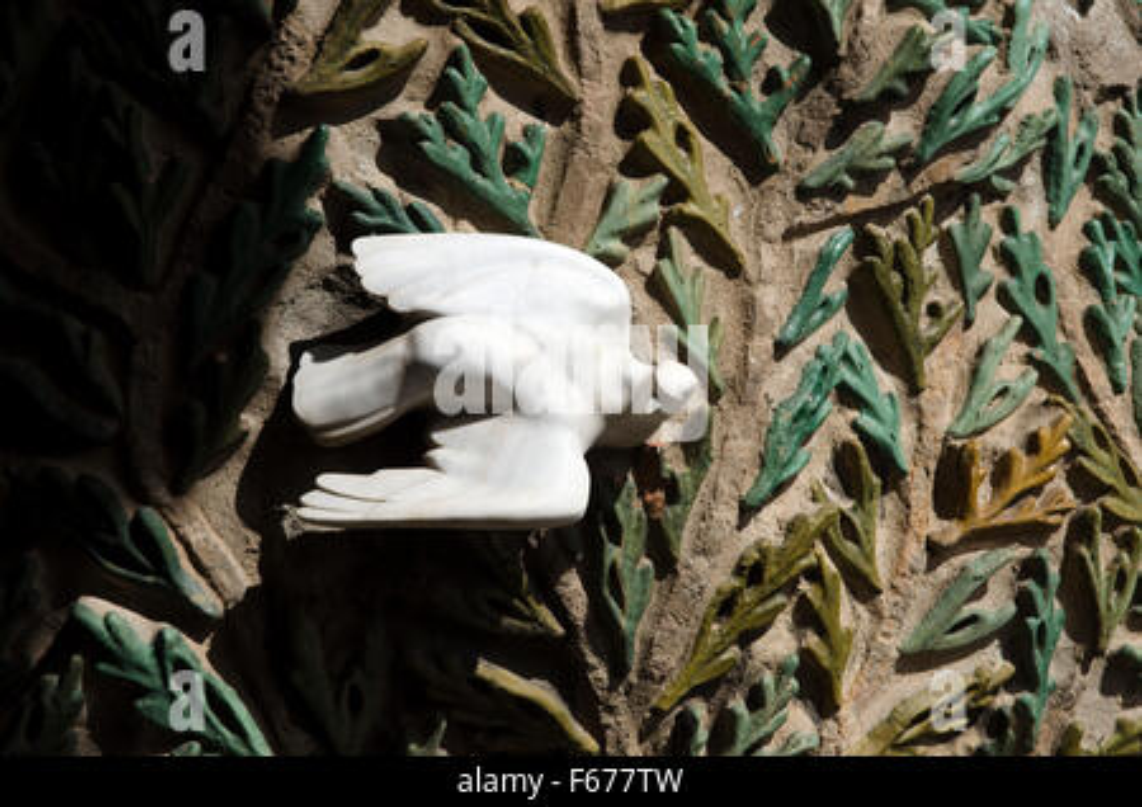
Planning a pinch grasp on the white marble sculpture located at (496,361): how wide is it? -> 0.3 m
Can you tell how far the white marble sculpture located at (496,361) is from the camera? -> 2.3 m
